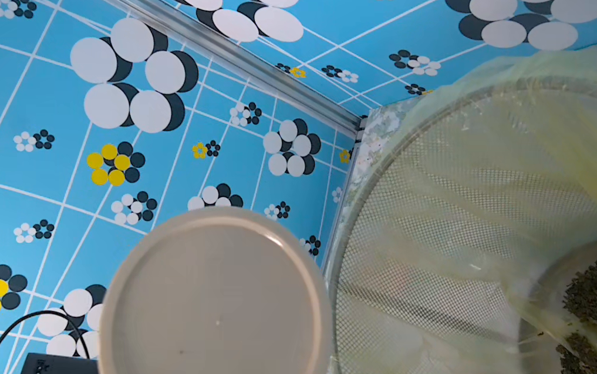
**How far from the camera would you say the spot at (451, 293) is? Use a full sentence.**
Seen from the camera, the spot at (451, 293) lies at a depth of 43.2cm.

**How far is the spot at (343, 34) from me, looking through this camera? Use a full sentence.**
Seen from the camera, the spot at (343, 34) lies at a depth of 69.1cm.

**Which is nearer to the camera, would you say: the spot at (297, 200) or the spot at (165, 61)? Use a full sentence.**
Comparing how far the spot at (297, 200) and the spot at (165, 61) are from the camera, the nearer is the spot at (165, 61).

**checking depth order, the spot at (88, 179) or the spot at (337, 93) nearer the camera? Use a full sentence.**
In this photo, of the spot at (88, 179) and the spot at (337, 93), the one closer to the camera is the spot at (88, 179).

